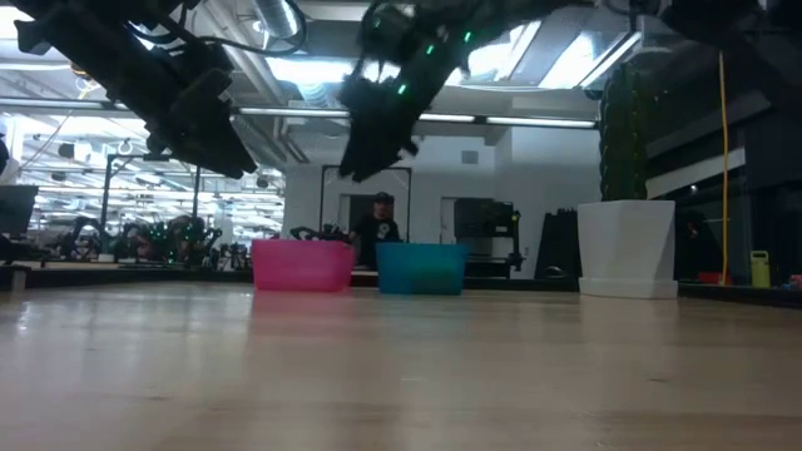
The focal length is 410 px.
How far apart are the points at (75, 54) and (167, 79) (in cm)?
7.2
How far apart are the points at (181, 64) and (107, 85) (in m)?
0.068
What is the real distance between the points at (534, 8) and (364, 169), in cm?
29.4
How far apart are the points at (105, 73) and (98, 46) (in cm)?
2.2
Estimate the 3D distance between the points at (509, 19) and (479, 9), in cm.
4.2
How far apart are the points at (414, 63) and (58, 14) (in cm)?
35.0
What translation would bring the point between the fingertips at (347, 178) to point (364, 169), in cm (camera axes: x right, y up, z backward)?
2.1, 1.5, -1.8
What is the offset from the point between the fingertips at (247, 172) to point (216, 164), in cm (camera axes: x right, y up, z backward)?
-3.6, 0.9, -0.1
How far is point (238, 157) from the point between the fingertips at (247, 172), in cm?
3.8
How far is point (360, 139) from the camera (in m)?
0.519
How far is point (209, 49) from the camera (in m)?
0.424
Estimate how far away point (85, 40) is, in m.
0.360
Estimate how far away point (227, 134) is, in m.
0.422
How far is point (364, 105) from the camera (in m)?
0.456
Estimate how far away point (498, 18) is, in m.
0.491
